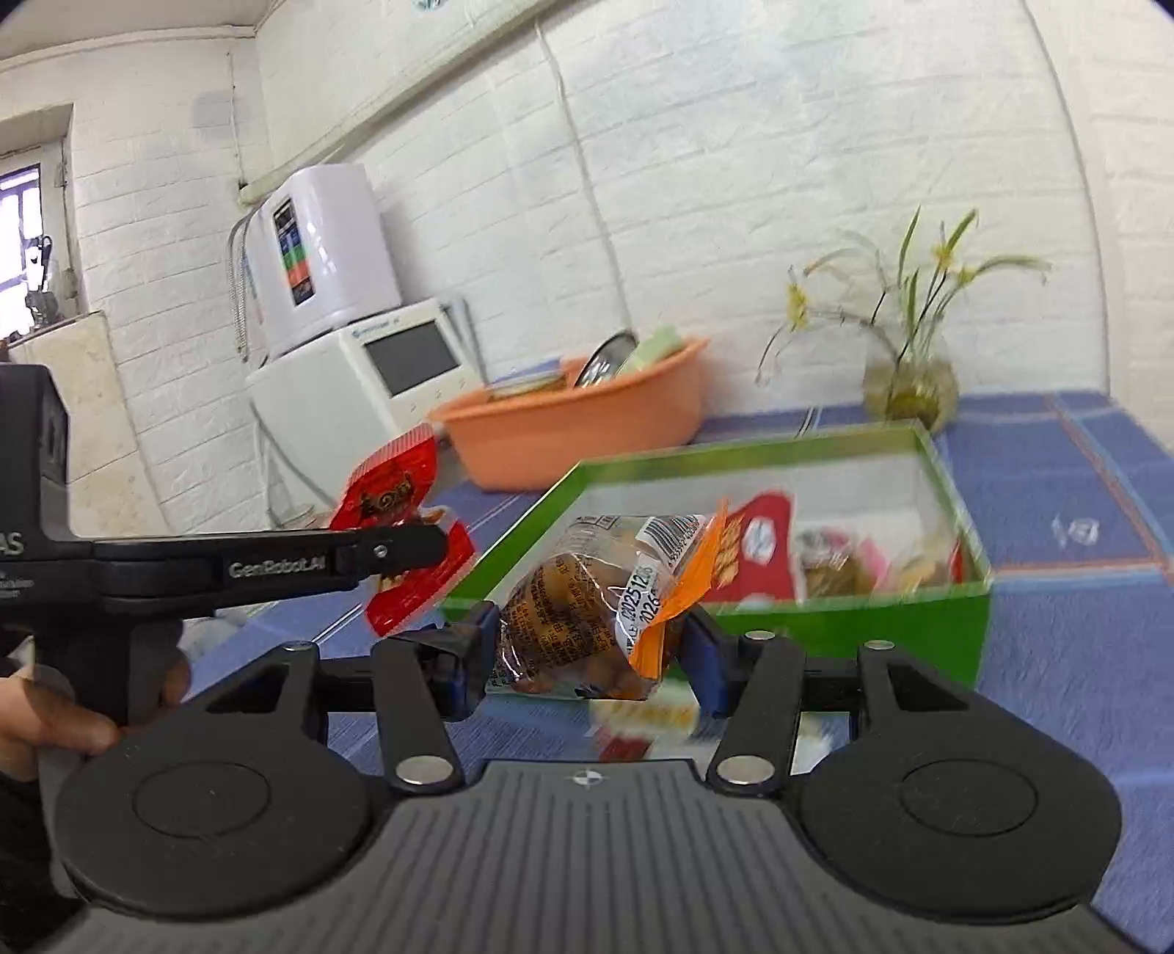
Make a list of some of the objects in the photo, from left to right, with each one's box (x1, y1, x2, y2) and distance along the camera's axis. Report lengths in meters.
1. white water heater: [245, 164, 402, 360], 0.739 m
2. white microwave: [247, 300, 481, 505], 0.822 m
3. orange plastic basin: [429, 338, 707, 491], 0.597 m
4. green box: [442, 423, 991, 687], 0.370 m
5. metal bowl: [574, 330, 638, 387], 0.568 m
6. red snack package: [706, 492, 795, 603], 0.284 m
7. yellow flower: [787, 281, 809, 329], 0.556 m
8. glass vase: [862, 335, 958, 434], 0.477 m

